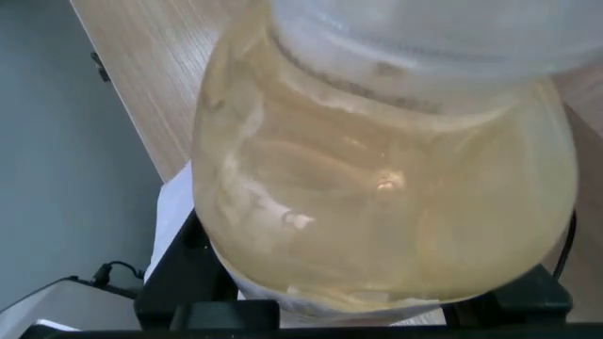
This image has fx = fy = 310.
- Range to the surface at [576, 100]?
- 357mm.
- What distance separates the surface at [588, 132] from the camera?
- 367mm.
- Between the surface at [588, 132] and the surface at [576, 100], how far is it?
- 44mm.
